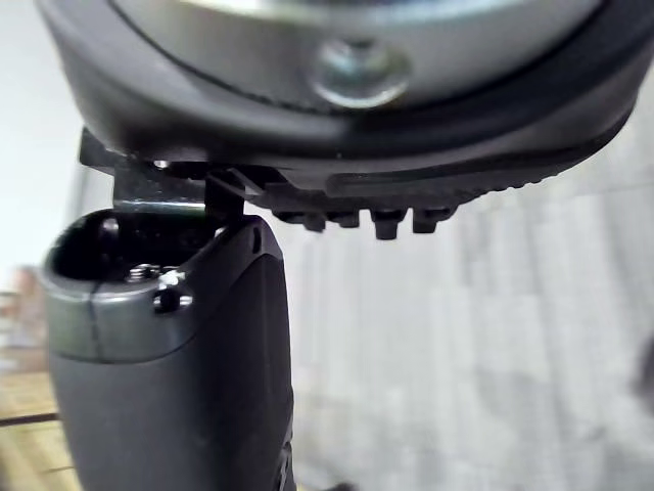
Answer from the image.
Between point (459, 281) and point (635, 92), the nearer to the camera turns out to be point (635, 92).
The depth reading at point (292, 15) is 41 mm.
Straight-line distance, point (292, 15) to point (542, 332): 662 mm.
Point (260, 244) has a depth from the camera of 75 mm.
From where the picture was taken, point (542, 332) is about 552 mm away.
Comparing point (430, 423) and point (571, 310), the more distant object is point (430, 423).
